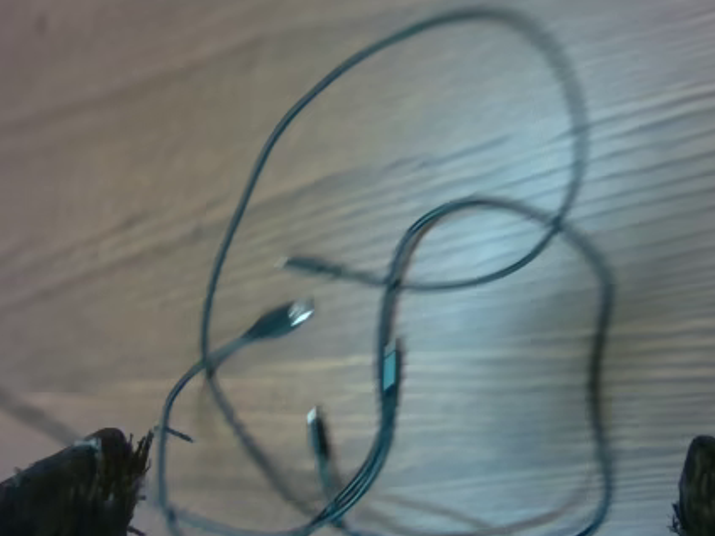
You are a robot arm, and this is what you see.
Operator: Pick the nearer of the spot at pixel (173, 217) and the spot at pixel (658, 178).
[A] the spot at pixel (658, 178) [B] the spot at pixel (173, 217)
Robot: A
